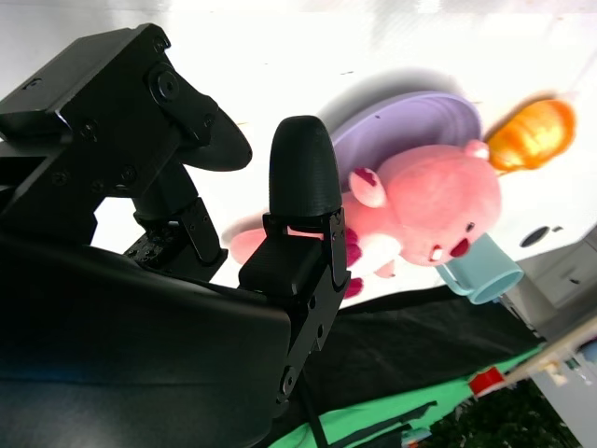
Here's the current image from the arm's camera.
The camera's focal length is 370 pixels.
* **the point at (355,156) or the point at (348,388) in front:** the point at (355,156)
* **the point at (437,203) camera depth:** 296 millimeters
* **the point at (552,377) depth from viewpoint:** 2184 millimeters
